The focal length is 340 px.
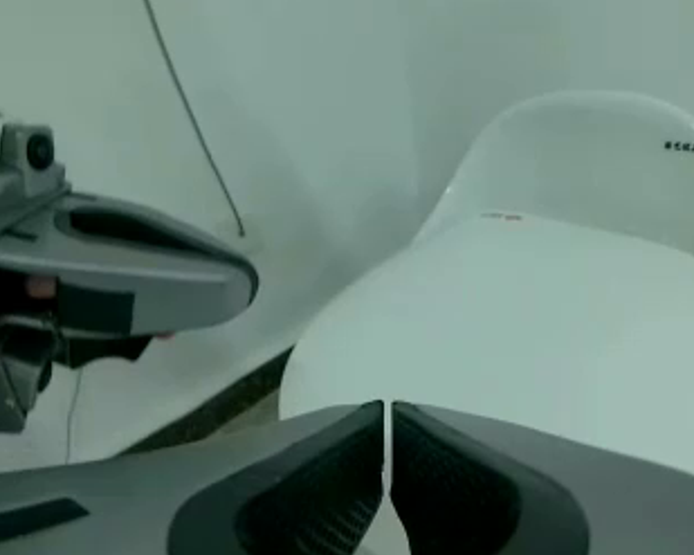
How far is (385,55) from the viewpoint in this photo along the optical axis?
0.78m

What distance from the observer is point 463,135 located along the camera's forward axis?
33.21 inches

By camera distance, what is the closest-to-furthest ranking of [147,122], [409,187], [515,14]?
[147,122] → [515,14] → [409,187]

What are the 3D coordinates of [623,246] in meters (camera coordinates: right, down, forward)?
(0.327, -0.031, 0.325)

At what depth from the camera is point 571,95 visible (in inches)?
15.25

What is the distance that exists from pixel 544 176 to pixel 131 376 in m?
0.80

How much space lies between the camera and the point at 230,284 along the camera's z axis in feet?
0.42

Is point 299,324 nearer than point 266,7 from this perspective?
No

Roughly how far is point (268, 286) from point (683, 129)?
31.43 inches

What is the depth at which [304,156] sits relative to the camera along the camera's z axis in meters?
0.73

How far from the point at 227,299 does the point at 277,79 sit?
651mm

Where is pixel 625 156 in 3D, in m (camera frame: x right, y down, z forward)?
(0.367, -0.155, 0.342)

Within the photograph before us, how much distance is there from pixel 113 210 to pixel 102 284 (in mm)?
68

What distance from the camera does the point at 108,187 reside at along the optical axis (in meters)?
0.49

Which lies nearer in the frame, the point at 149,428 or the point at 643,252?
the point at 643,252

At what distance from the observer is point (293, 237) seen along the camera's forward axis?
0.78 m

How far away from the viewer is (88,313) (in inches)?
4.10

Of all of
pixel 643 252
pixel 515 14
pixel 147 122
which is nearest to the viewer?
pixel 643 252

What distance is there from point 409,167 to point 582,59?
56.0cm

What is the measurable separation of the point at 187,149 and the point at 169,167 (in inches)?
1.79

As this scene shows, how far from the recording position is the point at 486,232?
415 millimetres

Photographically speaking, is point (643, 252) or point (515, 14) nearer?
point (643, 252)

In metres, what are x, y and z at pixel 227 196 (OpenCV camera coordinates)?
(-0.234, -0.154, 0.640)
